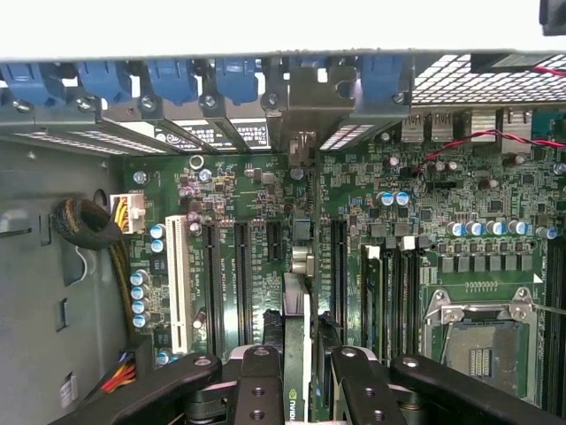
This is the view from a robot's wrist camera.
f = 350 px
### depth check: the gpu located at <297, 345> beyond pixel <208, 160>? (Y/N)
N

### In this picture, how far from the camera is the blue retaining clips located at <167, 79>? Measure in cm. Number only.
10.0

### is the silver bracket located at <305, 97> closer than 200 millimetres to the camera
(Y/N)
Y

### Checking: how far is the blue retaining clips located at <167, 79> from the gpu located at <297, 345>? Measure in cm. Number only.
11.0

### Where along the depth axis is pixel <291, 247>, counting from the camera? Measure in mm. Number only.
224

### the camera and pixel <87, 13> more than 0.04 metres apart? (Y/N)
Y

